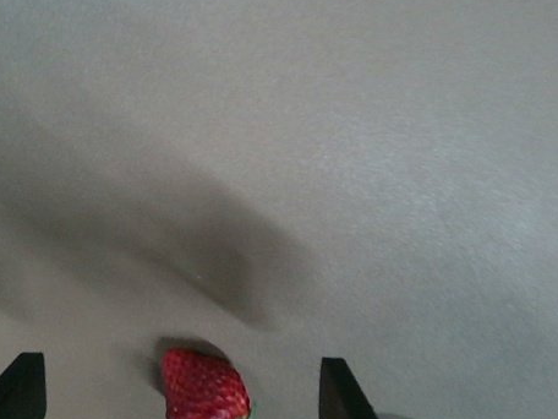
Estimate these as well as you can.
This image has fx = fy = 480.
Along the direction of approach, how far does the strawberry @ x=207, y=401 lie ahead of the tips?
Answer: It's 1.1 cm.
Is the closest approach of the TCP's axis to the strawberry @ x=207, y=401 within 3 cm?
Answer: Yep
